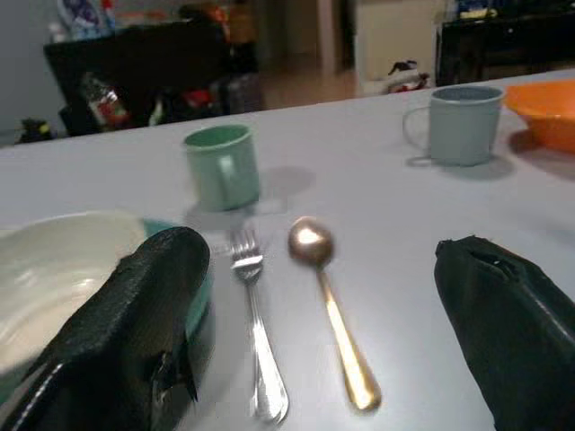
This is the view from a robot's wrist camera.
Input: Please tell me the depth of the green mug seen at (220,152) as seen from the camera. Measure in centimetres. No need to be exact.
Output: 37 centimetres
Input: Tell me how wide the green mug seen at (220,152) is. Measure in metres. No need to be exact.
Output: 0.07 metres
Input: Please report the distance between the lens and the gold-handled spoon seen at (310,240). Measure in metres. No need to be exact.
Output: 0.32 metres
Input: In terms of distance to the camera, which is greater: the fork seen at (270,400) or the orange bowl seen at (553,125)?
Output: the orange bowl
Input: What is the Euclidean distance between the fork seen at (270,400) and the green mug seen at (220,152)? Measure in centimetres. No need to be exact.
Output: 24 centimetres
